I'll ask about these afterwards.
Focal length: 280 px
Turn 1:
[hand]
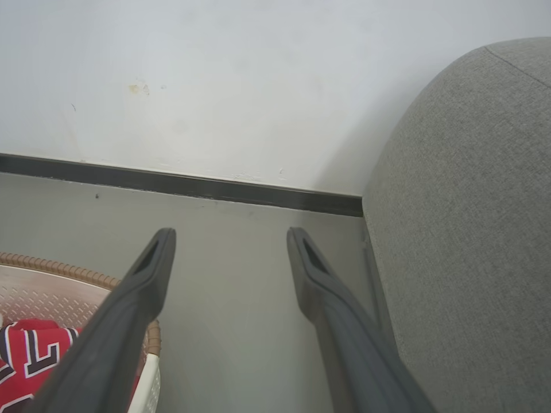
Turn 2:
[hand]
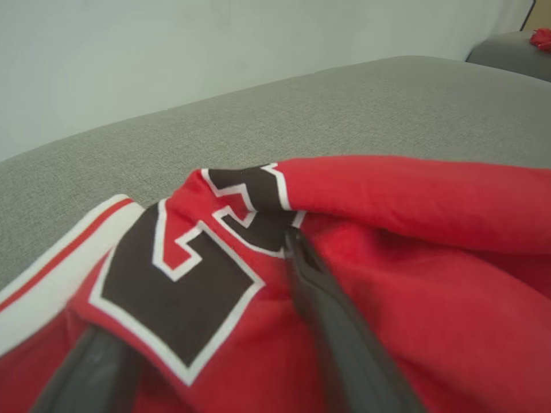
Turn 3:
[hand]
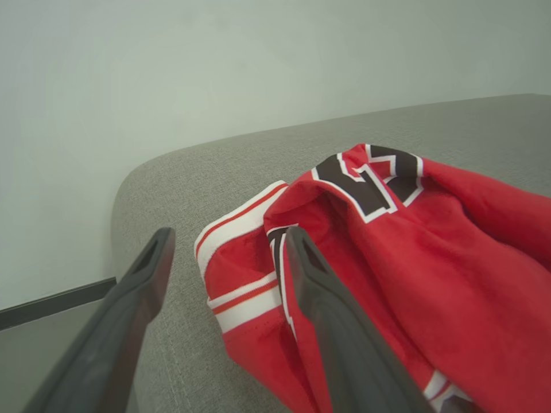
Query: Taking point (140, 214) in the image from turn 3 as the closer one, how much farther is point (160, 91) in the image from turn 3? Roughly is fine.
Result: 15 cm.
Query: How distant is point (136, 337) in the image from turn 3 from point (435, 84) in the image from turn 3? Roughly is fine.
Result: 70 cm.
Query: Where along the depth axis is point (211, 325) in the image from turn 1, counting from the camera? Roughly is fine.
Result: 36 cm.
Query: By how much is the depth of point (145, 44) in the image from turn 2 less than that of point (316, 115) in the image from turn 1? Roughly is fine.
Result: 8 cm.
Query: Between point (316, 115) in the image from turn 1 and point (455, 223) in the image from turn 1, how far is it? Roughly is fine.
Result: 25 cm.
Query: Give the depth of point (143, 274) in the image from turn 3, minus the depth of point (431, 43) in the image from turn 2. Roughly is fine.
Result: -73 cm.
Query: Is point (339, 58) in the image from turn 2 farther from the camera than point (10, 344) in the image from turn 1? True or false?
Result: True.
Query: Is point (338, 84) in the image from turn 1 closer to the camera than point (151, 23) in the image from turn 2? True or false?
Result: False.
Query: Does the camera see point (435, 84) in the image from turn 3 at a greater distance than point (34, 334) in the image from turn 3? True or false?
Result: True.
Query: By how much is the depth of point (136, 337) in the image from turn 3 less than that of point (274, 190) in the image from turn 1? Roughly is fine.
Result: 44 cm.
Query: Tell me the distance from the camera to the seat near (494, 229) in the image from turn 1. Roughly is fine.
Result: 19 cm.
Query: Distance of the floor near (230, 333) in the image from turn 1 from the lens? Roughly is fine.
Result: 36 cm.
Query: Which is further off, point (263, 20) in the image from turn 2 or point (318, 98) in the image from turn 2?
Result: Point (263, 20) in the image from turn 2.
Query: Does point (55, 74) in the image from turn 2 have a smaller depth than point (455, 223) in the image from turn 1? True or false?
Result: False.
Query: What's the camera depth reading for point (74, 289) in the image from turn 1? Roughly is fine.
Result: 25 cm.
